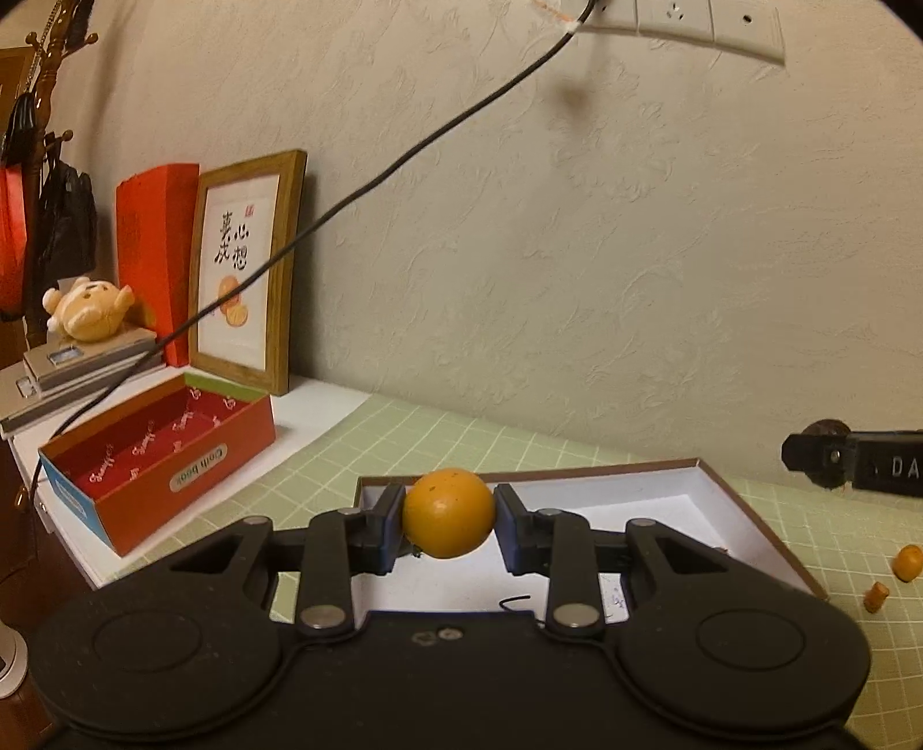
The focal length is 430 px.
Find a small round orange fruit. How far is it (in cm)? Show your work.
Position in the image: (448, 513)
Edge pixels: (448, 468), (448, 559)
Size in pixels = 559 - 468 = 91 px
Real size ≈ 3.0 cm
Distance from the camera = focal length * real size / size in pixels = 430 * 3.0 / 91 = 14.2 cm
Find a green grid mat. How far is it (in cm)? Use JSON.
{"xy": [324, 461], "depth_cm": 43.5}
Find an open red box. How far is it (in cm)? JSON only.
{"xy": [190, 455], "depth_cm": 34.3}
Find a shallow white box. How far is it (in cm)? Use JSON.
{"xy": [715, 485], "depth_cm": 35.4}
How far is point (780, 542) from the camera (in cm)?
26.2
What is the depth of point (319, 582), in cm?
7.0
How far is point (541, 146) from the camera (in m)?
0.418
